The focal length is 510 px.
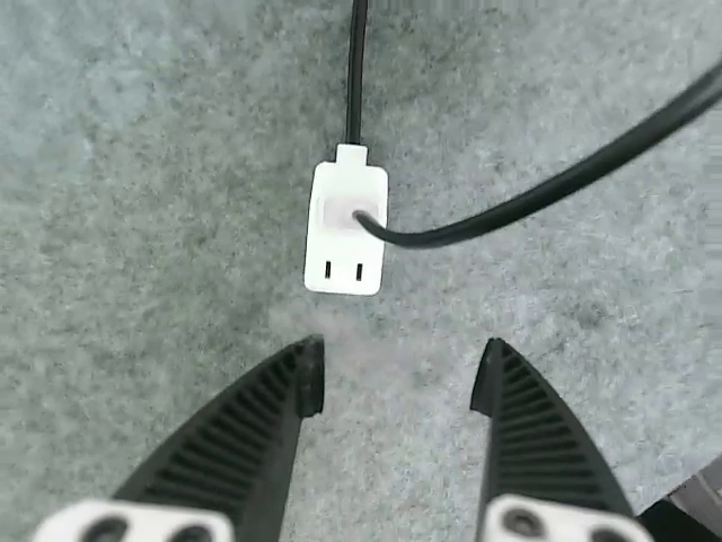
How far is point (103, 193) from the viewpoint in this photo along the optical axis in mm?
206

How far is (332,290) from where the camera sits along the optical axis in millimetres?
197

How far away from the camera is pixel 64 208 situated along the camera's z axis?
20.6cm

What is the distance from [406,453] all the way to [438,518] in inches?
1.50

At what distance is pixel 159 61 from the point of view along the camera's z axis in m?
0.197

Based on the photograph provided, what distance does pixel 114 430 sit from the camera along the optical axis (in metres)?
0.225

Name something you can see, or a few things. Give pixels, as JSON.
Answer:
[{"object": "black cable", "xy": [542, 186]}]

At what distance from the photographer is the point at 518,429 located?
0.316 ft

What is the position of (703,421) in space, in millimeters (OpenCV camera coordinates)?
(166, 74, 244)

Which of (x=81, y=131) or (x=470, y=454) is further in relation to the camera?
(x=470, y=454)

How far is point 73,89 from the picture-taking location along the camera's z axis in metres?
0.198

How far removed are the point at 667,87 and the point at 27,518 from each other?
0.335 meters

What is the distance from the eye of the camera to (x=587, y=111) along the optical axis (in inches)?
8.36

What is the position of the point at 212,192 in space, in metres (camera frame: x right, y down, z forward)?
(-0.058, -0.030, 0.208)

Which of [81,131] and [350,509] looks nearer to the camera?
[81,131]

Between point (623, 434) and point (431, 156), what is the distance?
159 mm

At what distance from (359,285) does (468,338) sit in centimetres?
6.3
